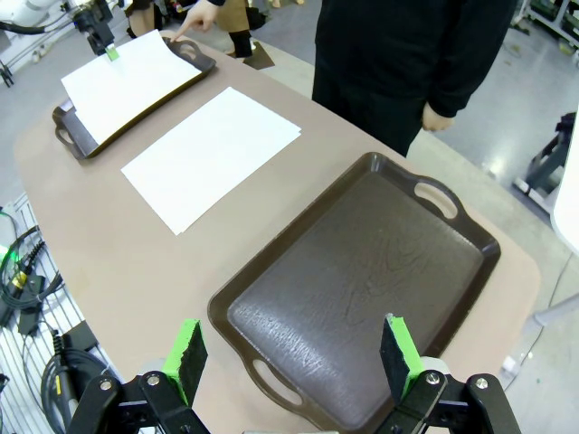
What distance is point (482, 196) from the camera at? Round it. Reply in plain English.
Maybe 139 centimetres.
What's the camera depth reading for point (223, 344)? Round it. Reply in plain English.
I'd estimate 40 centimetres.
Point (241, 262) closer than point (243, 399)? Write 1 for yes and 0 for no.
0
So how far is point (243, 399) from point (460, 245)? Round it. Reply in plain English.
Estimated: 37 centimetres.
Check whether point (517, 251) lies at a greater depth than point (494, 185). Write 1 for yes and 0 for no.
0
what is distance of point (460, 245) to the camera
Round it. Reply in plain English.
The depth is 44 centimetres.
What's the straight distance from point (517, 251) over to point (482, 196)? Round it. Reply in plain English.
I'd say 116 centimetres.
